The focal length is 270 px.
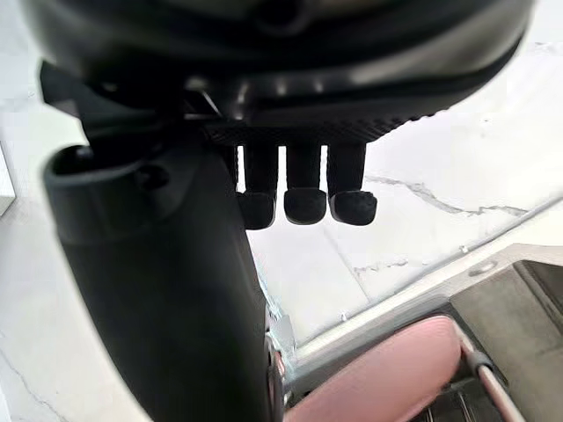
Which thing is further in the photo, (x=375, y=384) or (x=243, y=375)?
(x=375, y=384)

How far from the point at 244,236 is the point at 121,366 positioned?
37mm

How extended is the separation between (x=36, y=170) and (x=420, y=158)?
91.6 cm

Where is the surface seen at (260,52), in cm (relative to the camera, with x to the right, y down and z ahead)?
(-0.4, -2.7, 4.4)

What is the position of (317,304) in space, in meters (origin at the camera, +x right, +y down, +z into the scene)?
(0.055, 0.151, 0.452)

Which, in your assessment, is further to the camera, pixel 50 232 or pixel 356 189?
pixel 50 232

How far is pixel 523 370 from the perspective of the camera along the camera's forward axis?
0.202 meters

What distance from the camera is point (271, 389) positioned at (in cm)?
7.8

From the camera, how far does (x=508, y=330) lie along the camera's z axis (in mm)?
210

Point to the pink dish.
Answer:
(380, 378)

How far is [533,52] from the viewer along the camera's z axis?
360mm

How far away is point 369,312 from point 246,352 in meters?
0.373

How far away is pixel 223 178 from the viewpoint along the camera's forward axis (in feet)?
0.203

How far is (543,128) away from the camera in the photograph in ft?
1.152

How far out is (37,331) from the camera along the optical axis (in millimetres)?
707

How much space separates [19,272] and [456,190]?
105.6cm

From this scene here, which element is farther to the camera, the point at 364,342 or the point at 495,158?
the point at 495,158

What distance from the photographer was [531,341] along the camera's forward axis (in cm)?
20.2
